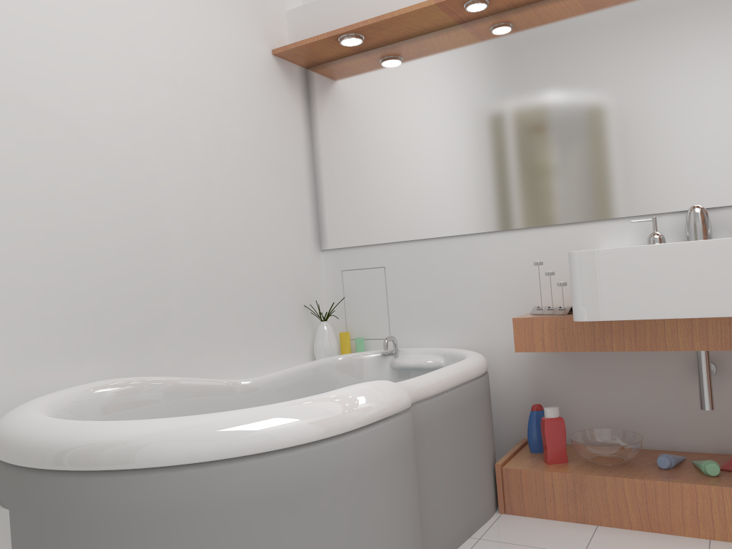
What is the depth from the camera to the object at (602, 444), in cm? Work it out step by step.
Edges: (570, 439), (642, 439)
Physical size across the line of sight ≈ 25.8 cm
Size in pixels = 642 - 570 = 72 px
Focal length ≈ 630 px
Distance = focal length * physical size / size in pixels = 630 * 25.8 / 72 = 225.8 cm
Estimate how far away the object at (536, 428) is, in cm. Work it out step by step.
Edges: (536, 404), (535, 453)
Physical size across the line of sight ≈ 18.9 cm
Size in pixels = sqrt((536 - 535)^2 + (453 - 404)^2) = 49 px
Distance = focal length * physical size / size in pixels = 630 * 18.9 / 49 = 243.0 cm
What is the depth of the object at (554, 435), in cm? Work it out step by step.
Edges: (551, 407), (557, 463)
Physical size across the line of sight ≈ 20.6 cm
Size in pixels = sqrt((557 - 551)^2 + (463 - 407)^2) = 56 px
Distance = focal length * physical size / size in pixels = 630 * 20.6 / 56 = 231.8 cm
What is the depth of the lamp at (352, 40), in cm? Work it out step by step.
Edges: (338, 39), (363, 39)
Physical size across the line of sight ≈ 10.9 cm
Size in pixels = 363 - 338 = 25 px
Distance = focal length * physical size / size in pixels = 630 * 10.9 / 25 = 274.7 cm
